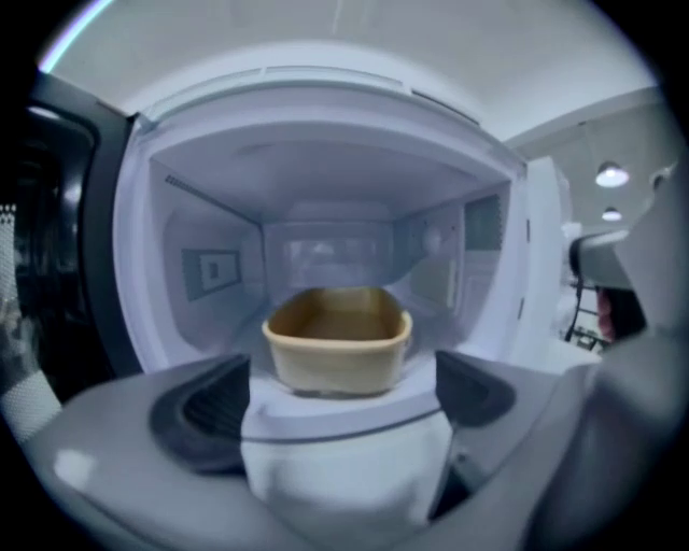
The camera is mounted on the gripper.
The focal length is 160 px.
Prompt: Ranking the surface at (489, 195) and the surface at (474, 203) by distance from the camera, which comes out farther?
A) the surface at (489, 195)
B) the surface at (474, 203)
Response: B)

Prompt: From the camera's point of view, which is nearer: the surface at (454, 165) or the surface at (249, 178)?
A) the surface at (249, 178)
B) the surface at (454, 165)
Response: B)

Prompt: From the camera's viewpoint, is the surface at (223, 159) closer in than the surface at (415, 229)?
A) Yes
B) No
Response: A)

Prompt: Distance of the surface at (267, 172) from the lens?
A) 51.7 centimetres
B) 24.1 centimetres
C) 110.9 centimetres
D) 11.2 centimetres
Response: D)

Prompt: For the log: distance between the surface at (489, 195) and the surface at (267, 172)?
A) 20.3 centimetres
B) 9.5 centimetres
C) 43.6 centimetres
Response: A)

